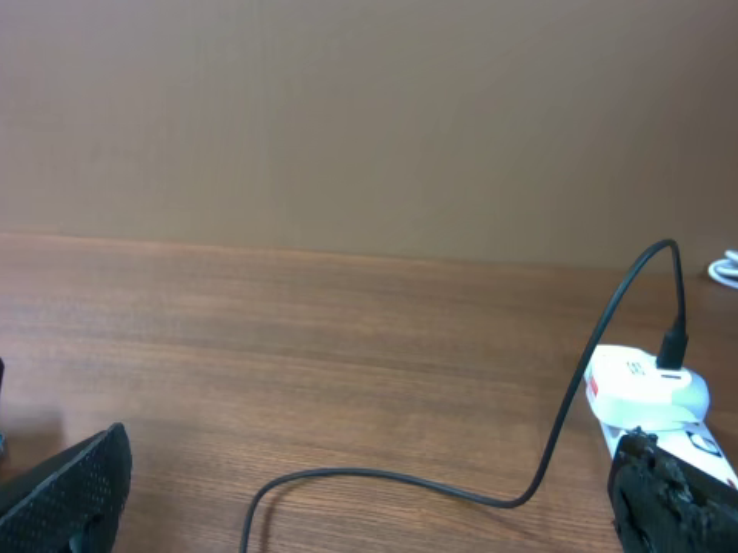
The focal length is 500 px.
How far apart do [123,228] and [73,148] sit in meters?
0.115

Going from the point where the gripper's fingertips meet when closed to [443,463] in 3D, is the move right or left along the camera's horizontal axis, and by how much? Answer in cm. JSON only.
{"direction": "right", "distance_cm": 4.9}

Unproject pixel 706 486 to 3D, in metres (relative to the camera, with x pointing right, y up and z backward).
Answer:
(0.049, -0.030, -0.071)

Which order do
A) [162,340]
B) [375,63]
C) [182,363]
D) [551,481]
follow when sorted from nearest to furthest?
1. [551,481]
2. [182,363]
3. [162,340]
4. [375,63]

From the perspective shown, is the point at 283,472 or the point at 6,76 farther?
the point at 6,76

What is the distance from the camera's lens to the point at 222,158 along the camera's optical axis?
607 millimetres

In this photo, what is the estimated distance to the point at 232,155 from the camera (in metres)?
0.604

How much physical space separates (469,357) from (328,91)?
0.329 metres

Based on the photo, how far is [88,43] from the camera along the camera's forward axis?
56.8 centimetres

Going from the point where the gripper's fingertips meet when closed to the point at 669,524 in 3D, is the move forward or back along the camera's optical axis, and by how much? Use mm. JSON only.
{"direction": "back", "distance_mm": 18}

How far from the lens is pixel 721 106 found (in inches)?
19.89

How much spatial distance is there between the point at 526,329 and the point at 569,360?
0.180 feet

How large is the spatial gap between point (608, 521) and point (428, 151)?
40.7cm

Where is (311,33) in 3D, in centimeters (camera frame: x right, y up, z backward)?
(-6.1, 26.0, -52.9)

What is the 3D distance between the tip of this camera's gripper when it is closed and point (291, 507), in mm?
231

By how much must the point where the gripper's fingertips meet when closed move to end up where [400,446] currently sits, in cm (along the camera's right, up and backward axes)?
(2.1, -8.2, -24.6)

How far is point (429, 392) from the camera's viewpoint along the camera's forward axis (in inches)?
15.53

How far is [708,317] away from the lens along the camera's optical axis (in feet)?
1.655

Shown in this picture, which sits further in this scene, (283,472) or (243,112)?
(243,112)

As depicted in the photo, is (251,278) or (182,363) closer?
(182,363)

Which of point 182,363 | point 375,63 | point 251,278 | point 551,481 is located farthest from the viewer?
point 251,278

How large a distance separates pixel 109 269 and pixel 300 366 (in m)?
0.314

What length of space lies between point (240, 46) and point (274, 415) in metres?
0.404

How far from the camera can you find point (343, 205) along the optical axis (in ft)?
2.006

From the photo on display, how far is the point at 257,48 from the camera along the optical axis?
0.544 meters

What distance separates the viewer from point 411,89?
0.542m

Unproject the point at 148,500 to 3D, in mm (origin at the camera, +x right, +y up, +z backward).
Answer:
(-133, -135, -300)
